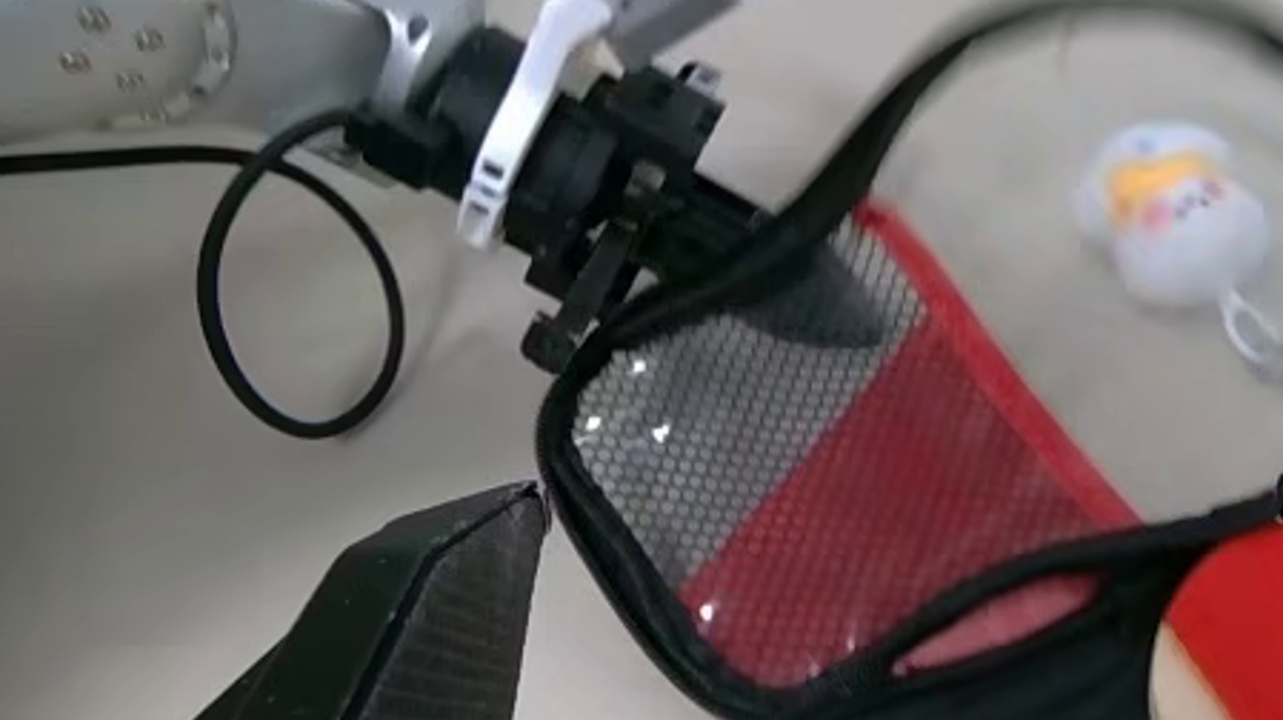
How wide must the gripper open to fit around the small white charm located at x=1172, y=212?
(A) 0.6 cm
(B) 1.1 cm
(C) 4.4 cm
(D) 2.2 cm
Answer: (C) 4.4 cm
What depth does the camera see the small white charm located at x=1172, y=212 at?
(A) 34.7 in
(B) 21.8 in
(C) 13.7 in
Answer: (C) 13.7 in
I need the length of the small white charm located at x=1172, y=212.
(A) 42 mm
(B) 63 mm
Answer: (B) 63 mm
